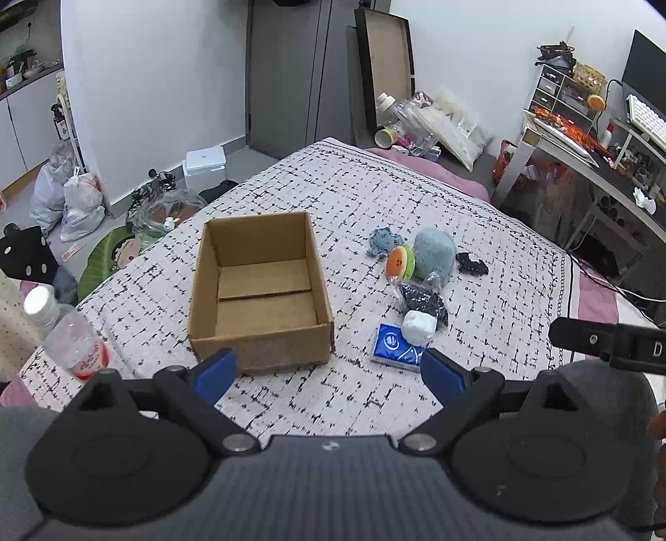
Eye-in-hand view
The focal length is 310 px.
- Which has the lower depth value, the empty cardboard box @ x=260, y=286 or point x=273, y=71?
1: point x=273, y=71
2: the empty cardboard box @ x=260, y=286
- 2
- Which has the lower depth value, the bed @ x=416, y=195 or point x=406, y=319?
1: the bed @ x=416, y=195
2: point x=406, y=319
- 2
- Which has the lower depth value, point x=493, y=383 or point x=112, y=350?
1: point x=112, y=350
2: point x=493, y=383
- 2
